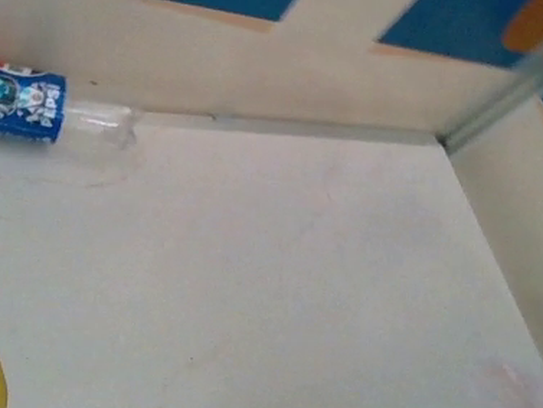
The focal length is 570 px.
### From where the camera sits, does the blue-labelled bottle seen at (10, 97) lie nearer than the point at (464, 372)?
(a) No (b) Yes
b

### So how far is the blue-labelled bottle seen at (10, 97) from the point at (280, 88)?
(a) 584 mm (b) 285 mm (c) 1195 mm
b

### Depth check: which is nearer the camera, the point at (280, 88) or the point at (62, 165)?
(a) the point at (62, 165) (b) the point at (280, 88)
a

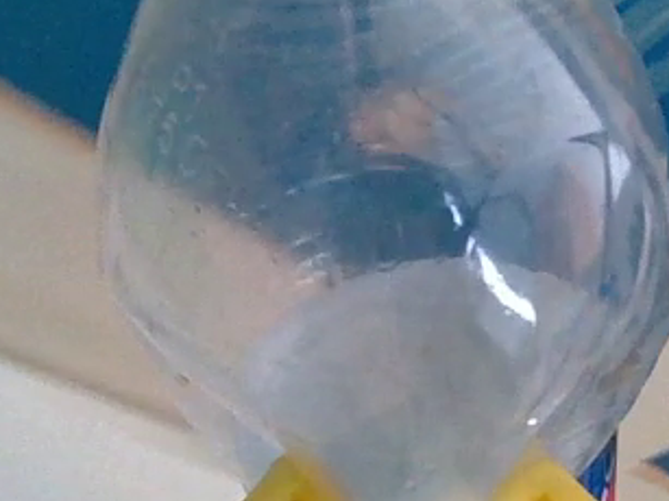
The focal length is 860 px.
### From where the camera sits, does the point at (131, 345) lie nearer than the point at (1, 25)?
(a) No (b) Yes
a

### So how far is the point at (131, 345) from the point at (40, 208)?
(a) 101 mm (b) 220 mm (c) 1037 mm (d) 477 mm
a

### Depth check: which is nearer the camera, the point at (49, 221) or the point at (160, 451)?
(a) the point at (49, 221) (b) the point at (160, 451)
a

